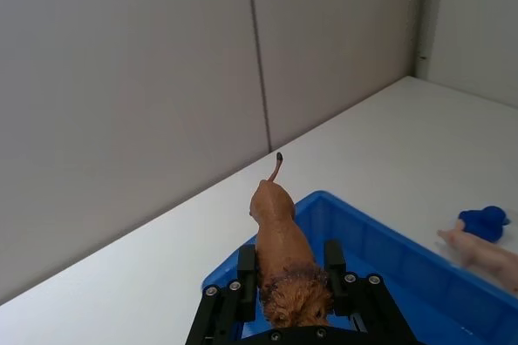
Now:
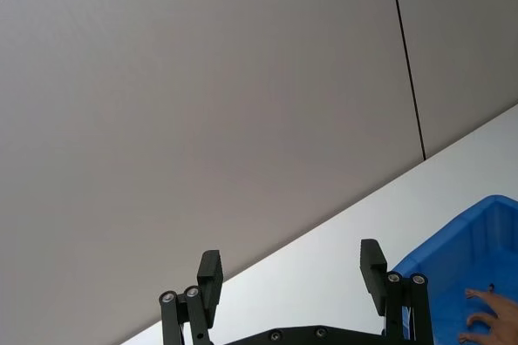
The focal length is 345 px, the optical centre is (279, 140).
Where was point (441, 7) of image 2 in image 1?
[295, 8]
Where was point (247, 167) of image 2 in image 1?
[69, 154]
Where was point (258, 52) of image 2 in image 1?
[89, 21]
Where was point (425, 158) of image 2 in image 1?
[270, 150]
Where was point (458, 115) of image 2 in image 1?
[303, 112]
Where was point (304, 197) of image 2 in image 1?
[142, 187]
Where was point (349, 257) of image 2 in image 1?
[185, 250]
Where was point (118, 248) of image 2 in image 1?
out of view
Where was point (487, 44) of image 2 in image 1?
[332, 50]
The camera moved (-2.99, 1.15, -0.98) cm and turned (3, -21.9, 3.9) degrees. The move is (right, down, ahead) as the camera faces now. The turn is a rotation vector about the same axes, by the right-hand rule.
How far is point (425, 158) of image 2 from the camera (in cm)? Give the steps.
In image 1: (270, 150)
Lens distortion: small
Without the rotation = (270, 150) rotated by (-3, 21.9, -3.9) degrees = (409, 165)
Shift in x = 409 − 425 = -16 px
Pixels from centre = 409 − 279 = 130 px
Depth = (focal length × move right − pixels from centre × move ahead) / shift = (345 × (-2.99) − 130 × (-0.98)) / (-16) = (-1031.55 − (-127.4)) / (-16) = -904.15 / (-16) = 56.5 cm
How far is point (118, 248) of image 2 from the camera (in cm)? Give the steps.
In image 1: out of view, so can't triangulate
Depth ≈ 38.8 cm
